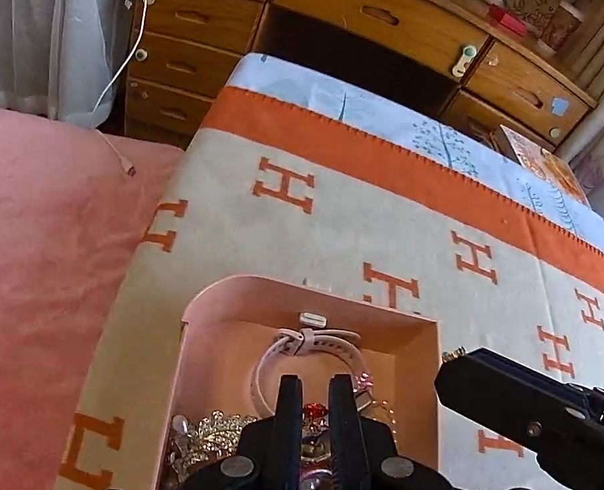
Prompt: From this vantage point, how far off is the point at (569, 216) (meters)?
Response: 0.463 meters

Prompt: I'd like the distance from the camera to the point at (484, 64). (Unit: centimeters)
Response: 83.5 centimeters

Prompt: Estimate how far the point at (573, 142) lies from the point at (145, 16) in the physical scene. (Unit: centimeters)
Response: 115.4 centimeters

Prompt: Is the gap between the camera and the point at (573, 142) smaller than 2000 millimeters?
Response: yes

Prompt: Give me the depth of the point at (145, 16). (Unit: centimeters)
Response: 86.8 centimeters

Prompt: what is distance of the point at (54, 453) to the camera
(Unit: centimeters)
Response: 24.8 centimeters

